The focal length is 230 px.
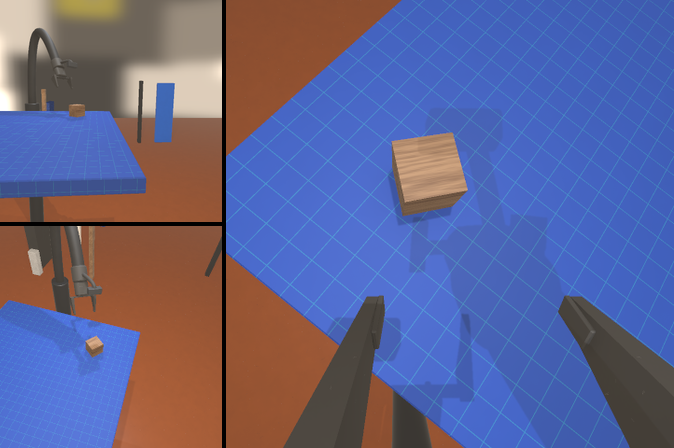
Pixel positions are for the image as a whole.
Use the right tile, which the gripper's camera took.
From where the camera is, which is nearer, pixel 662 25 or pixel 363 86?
pixel 363 86

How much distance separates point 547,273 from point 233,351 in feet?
3.83

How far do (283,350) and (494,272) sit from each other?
1028 millimetres

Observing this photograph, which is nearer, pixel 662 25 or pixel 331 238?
pixel 331 238

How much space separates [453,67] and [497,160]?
12.2 cm

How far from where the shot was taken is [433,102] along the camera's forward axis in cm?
25.6

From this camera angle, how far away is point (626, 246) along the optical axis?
0.913 feet

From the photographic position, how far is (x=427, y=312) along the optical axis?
21.4 cm

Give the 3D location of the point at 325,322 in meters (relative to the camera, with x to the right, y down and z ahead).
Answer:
(-0.112, 0.088, 0.191)

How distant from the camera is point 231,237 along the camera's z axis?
183 millimetres

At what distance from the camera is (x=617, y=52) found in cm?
33.2

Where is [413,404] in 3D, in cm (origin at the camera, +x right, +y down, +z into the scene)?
(-3.3, 15.7, 19.7)

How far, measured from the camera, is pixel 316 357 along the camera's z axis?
85.6 centimetres

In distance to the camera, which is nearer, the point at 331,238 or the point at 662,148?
the point at 331,238

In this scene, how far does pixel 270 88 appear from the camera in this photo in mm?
997

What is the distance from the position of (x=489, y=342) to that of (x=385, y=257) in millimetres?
127

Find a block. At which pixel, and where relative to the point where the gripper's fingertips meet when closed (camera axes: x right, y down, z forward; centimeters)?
[428,172], offset (-2.8, -7.4, 8.6)

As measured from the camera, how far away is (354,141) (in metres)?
0.23
